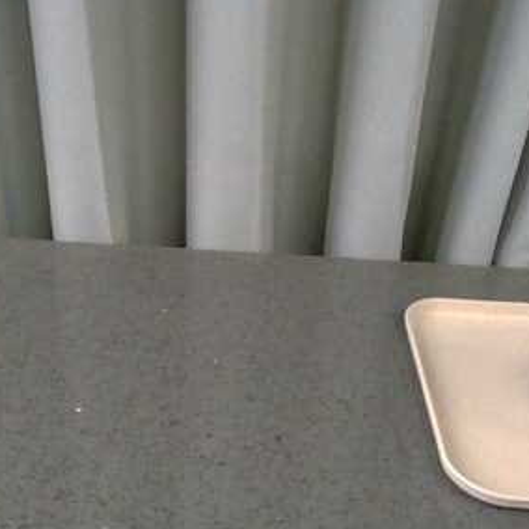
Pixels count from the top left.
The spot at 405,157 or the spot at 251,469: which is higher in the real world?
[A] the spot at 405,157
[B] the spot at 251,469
[A]
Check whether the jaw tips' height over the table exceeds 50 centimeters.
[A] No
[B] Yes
[A]
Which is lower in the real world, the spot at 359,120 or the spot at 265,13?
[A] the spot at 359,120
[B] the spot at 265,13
[A]
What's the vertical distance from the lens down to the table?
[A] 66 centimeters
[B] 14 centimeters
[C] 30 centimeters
[C]
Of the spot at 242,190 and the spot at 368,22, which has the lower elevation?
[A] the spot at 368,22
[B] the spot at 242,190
[B]
